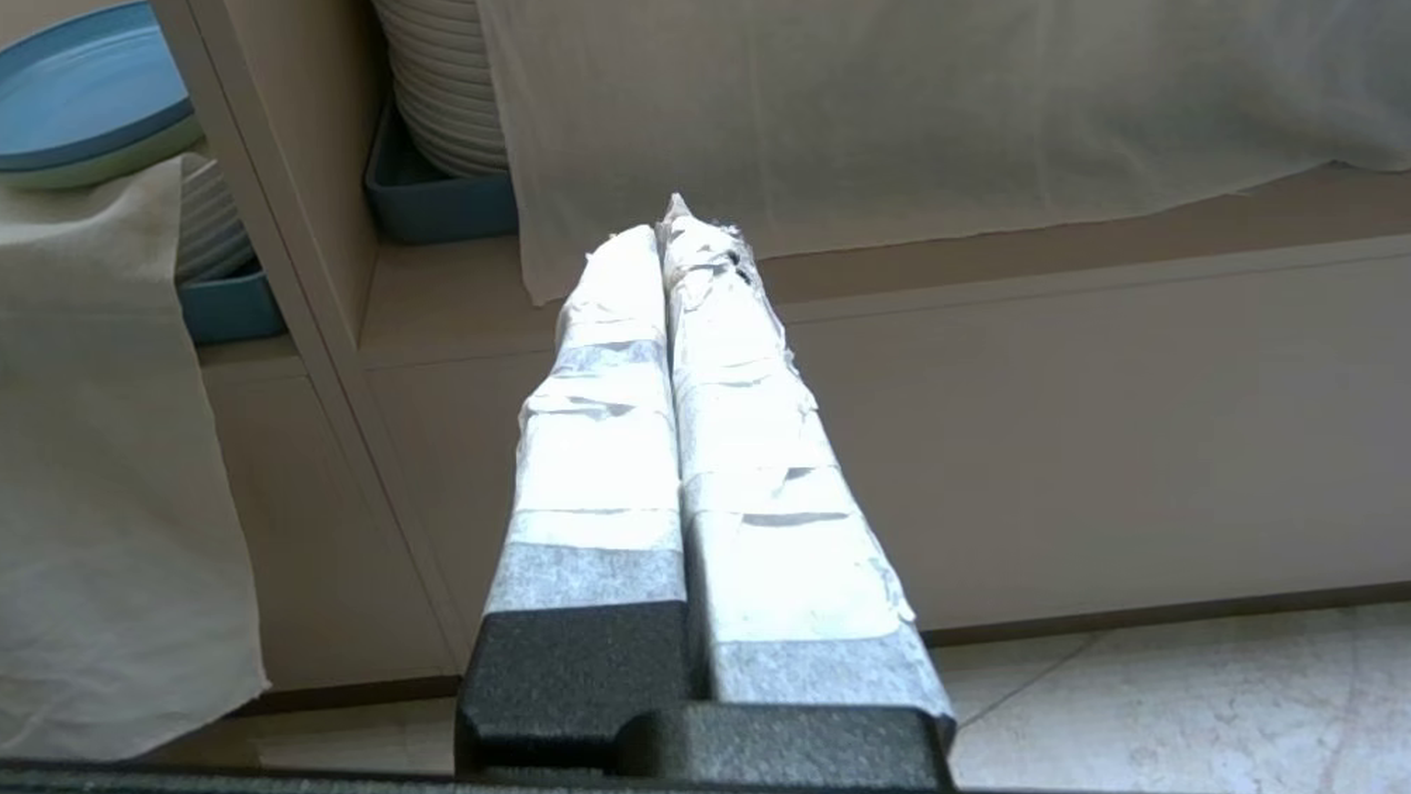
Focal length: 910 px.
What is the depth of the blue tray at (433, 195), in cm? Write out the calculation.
Actual size ≈ 8.7 cm
Endpoints: (370, 154), (494, 236)
Size in the image = sqrt((494 - 370)^2 + (236 - 154)^2) = 149 px
Distance = focal length * actual size / size in the image = 910 * 8.7 / 149 = 53.1 cm
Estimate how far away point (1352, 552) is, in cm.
63.9
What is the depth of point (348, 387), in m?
0.49
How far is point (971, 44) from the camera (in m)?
0.46
